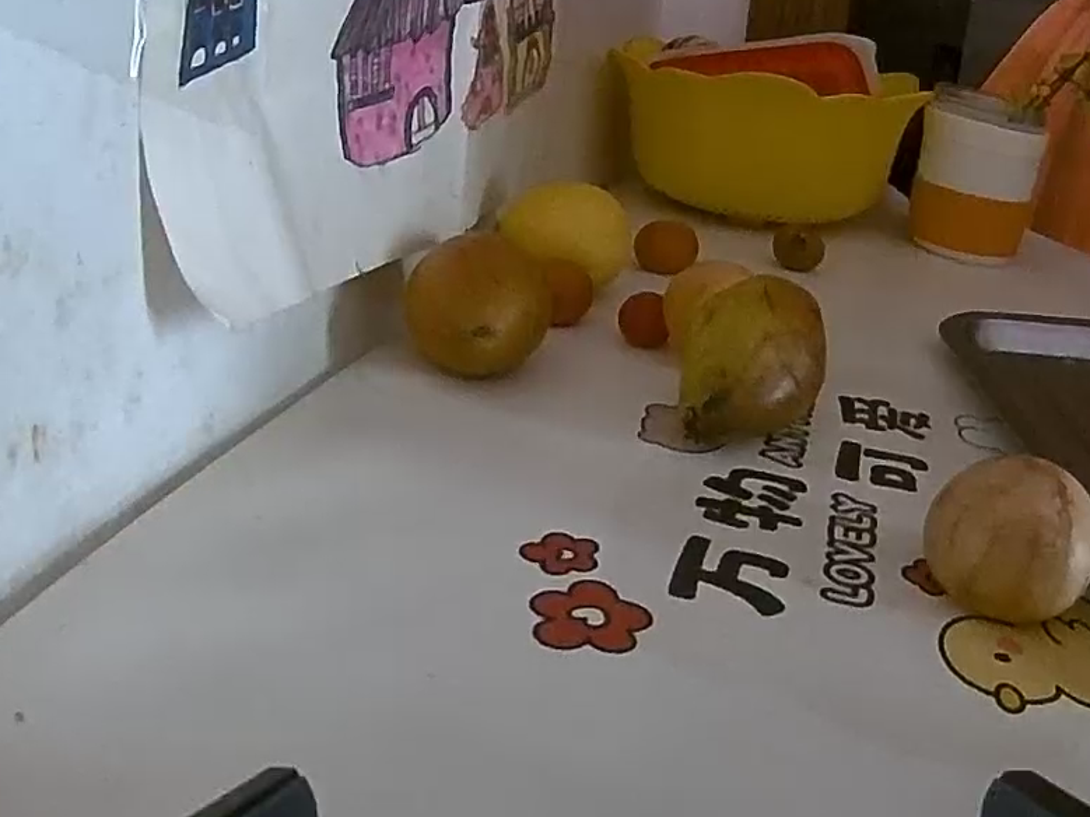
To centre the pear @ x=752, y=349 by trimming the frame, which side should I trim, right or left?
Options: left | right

left

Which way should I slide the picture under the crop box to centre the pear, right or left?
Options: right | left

left

